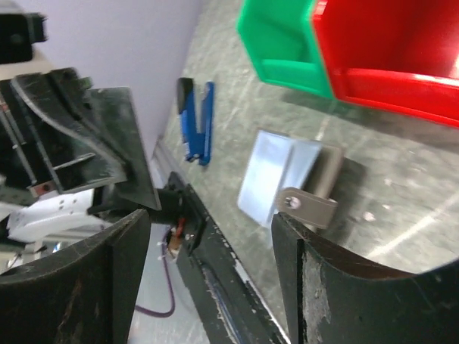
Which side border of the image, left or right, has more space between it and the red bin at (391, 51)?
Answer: left
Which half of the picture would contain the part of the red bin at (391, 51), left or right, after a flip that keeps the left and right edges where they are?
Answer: right
